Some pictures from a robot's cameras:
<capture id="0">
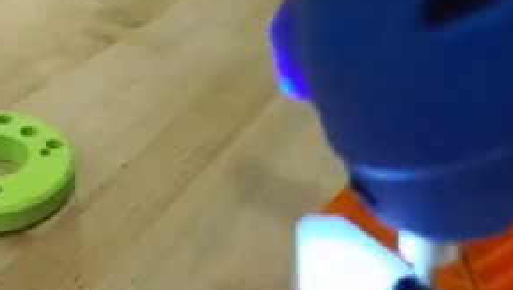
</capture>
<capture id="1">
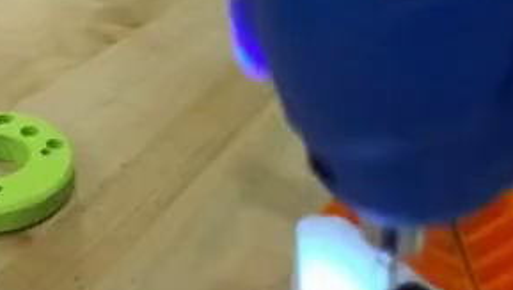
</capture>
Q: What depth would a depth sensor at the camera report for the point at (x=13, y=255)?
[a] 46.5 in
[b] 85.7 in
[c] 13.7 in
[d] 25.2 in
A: [c] 13.7 in
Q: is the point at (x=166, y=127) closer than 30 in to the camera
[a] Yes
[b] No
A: [a] Yes
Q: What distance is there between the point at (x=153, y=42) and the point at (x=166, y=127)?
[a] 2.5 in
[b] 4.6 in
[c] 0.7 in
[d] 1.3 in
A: [b] 4.6 in
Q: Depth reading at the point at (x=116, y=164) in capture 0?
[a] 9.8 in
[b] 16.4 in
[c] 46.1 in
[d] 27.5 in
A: [b] 16.4 in
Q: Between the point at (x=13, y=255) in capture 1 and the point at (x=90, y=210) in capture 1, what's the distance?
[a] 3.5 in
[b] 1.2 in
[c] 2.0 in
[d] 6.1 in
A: [c] 2.0 in
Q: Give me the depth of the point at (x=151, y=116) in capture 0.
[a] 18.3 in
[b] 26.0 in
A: [a] 18.3 in
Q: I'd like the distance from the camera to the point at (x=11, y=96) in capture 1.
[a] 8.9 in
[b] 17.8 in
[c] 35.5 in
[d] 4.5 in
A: [b] 17.8 in
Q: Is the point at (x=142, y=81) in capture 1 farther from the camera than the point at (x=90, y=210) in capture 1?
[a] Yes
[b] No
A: [a] Yes
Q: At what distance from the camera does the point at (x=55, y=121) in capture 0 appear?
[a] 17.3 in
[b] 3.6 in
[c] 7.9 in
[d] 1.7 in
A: [a] 17.3 in
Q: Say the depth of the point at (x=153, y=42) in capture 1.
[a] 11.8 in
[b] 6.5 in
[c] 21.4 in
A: [c] 21.4 in
